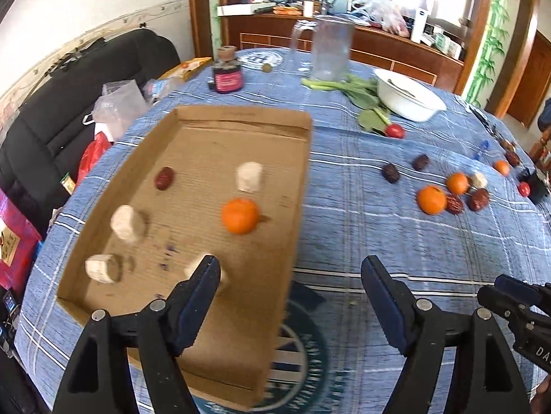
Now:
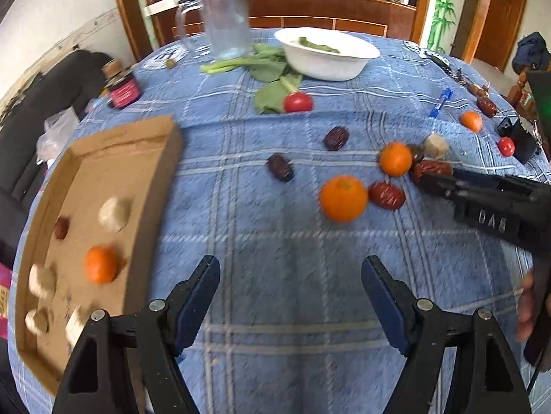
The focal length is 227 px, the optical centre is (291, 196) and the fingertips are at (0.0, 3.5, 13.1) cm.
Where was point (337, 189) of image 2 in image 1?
[430, 193]
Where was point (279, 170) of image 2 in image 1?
[391, 175]
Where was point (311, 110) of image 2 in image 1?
[402, 139]
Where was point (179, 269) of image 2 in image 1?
[321, 230]
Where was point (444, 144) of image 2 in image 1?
[484, 180]
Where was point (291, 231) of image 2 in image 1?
[401, 215]
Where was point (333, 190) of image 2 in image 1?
[427, 194]
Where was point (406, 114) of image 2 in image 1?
[460, 155]
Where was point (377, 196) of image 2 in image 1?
[448, 203]
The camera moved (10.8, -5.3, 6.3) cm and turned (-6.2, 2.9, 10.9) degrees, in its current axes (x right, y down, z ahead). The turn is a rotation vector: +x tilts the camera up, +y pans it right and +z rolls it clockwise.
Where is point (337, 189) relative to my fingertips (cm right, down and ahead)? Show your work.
Same point in image 1: (430, 193)
Lens distortion: too large to triangulate
Depth: about 16.0 cm
Right of the camera = (x - centre x) * depth / focal length = (337 - 291) * 16.0 / 227 = 3.2 cm
Down from the camera = (y - centre y) * depth / focal length = (189 - 196) * 16.0 / 227 = -0.5 cm
From the fingertips = (right, down, depth) - fingertips = (3.2, -0.5, 16.0) - (0.0, 3.5, 13.1) = (3.2, -4.0, 2.9) cm
Is that point where the fingertips would close? no
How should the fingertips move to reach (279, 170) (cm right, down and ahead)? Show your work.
Same point in image 1: (391, 175)
Lens distortion: too large to triangulate
Depth: about 18.8 cm
Right of the camera = (x - centre x) * depth / focal length = (279 - 291) * 18.8 / 227 = -1.0 cm
Down from the camera = (y - centre y) * depth / focal length = (170 - 196) * 18.8 / 227 = -2.2 cm
From the fingertips = (right, down, depth) - fingertips = (-1.0, -2.2, 18.8) - (0.0, 3.5, 13.1) = (-1.0, -5.7, 5.7) cm
Is that point where the fingertips would close? no
